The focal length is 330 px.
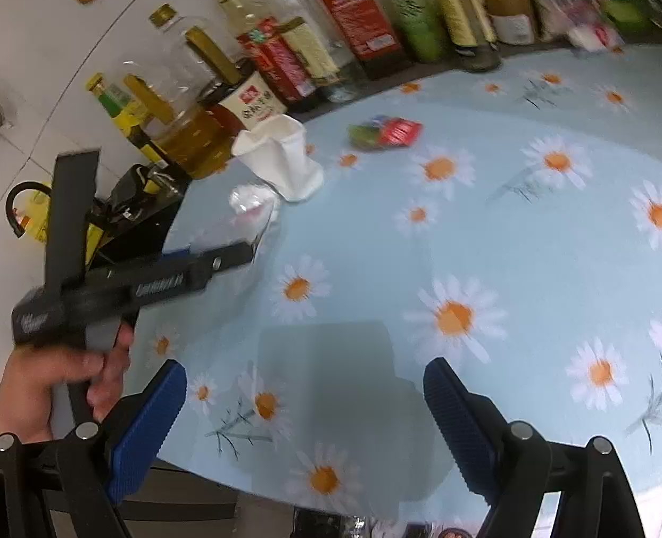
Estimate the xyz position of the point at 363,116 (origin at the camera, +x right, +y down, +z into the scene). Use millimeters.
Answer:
(42, -181, 360)

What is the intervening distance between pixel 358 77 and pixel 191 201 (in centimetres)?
31.0

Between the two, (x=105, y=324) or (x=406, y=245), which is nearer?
(x=105, y=324)

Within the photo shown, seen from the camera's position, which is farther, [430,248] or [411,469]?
[430,248]

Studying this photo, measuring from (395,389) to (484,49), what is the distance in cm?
35.3

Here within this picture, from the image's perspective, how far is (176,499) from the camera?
80.6 centimetres

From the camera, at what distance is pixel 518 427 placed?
0.071 metres

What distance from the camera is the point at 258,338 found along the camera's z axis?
10.51 inches

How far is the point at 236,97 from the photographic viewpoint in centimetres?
37.8

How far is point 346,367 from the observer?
0.216 m

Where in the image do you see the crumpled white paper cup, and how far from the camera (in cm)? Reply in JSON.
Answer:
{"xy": [280, 156], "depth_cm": 29.2}

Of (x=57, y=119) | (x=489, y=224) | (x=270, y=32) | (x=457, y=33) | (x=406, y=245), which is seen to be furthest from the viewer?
(x=57, y=119)

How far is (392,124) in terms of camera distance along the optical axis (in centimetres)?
29.4

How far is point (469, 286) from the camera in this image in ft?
0.662

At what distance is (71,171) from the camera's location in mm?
135

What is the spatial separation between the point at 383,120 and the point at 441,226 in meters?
0.141

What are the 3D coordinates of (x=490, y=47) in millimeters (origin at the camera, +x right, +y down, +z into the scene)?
(184, -245, 269)

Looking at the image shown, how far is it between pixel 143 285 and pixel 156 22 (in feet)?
1.255
